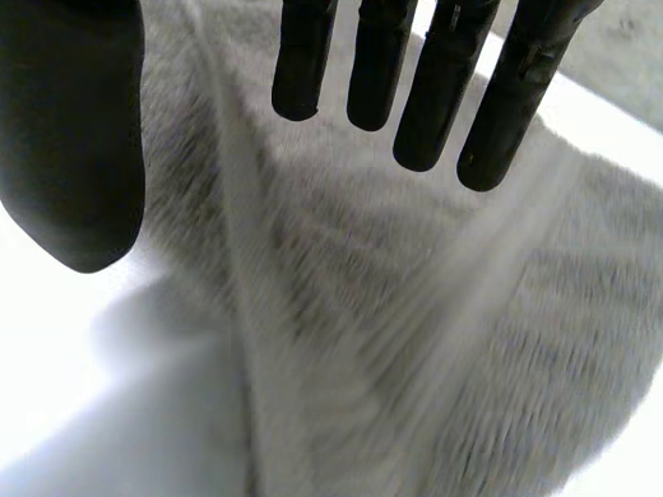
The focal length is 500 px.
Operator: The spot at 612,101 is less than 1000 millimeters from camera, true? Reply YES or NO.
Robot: YES.
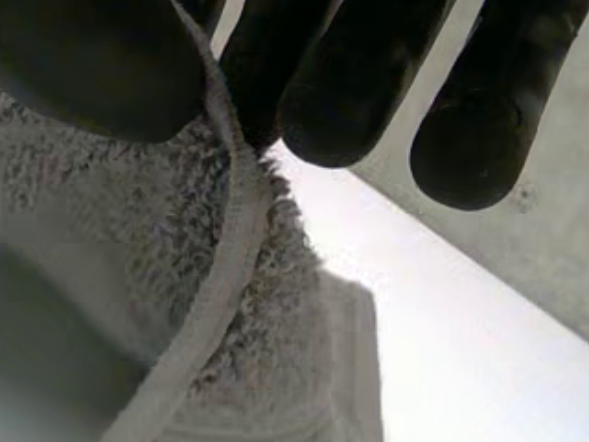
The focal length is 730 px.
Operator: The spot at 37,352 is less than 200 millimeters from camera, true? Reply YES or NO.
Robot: NO.
